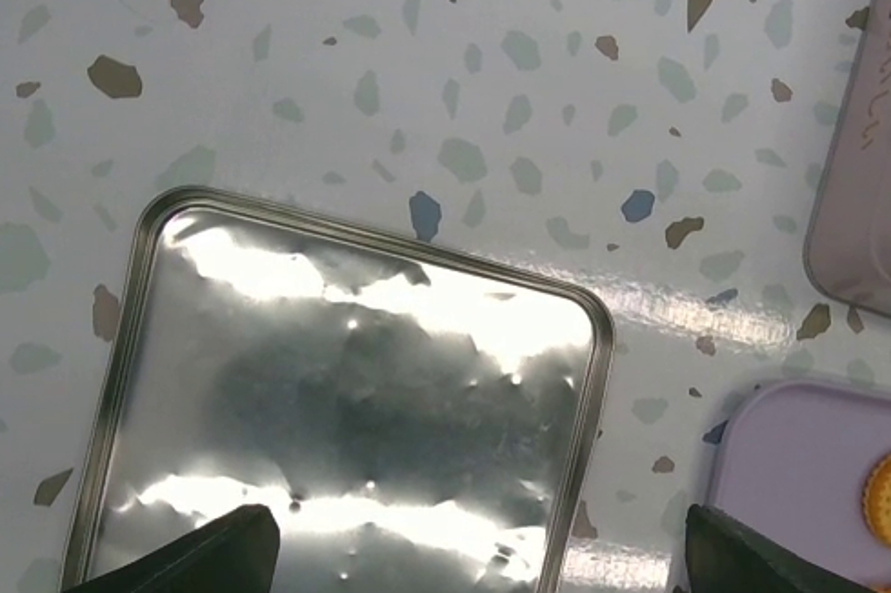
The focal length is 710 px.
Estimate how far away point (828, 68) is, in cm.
30.6
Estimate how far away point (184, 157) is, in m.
0.265
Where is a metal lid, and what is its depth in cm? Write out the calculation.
Position in the image: (342, 450)
Endpoints: (100, 409), (566, 523)
Apparent size = sqrt((566 - 100)^2 + (523 - 409)^2) = 480 px
Physical size: about 18.7 cm
Distance = focal length * physical size / apparent size = 710 * 18.7 / 480 = 27.7 cm
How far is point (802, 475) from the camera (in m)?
0.311
